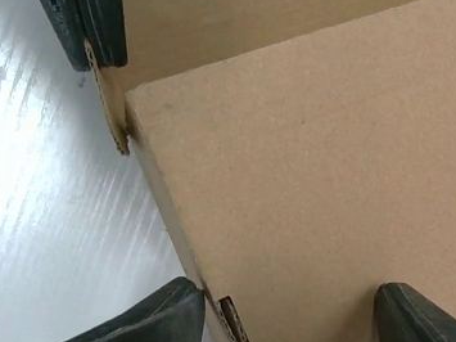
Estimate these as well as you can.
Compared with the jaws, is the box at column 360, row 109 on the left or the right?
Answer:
Right, I think.
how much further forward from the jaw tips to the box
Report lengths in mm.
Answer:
Approx. 43 millimetres.
